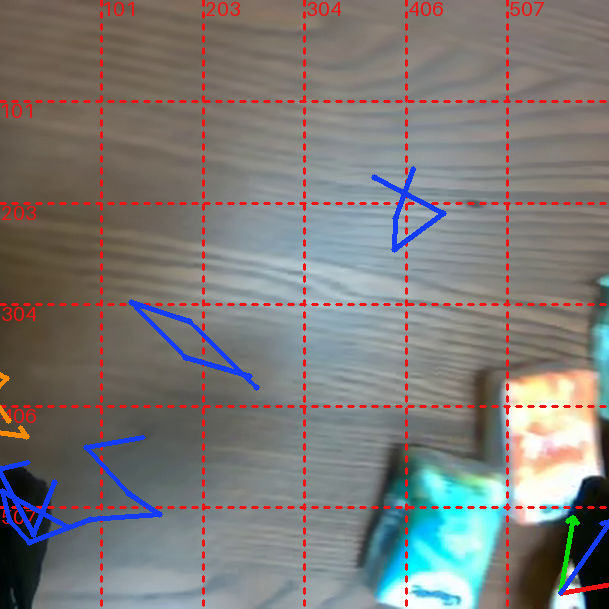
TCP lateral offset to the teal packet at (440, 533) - 64 mm right.
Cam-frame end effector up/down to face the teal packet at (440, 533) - Down.
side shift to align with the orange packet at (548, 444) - 121 mm right.
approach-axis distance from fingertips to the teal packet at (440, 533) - 113 mm.
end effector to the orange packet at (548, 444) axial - 144 mm.
